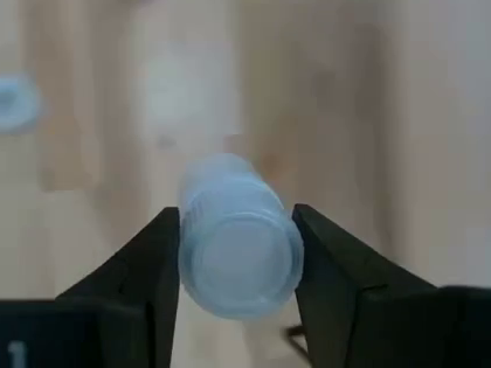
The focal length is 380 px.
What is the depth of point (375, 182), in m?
0.385
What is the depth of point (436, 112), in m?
0.403
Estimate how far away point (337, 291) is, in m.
0.069
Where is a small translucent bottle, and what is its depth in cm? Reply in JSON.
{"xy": [241, 241], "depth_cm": 9.0}
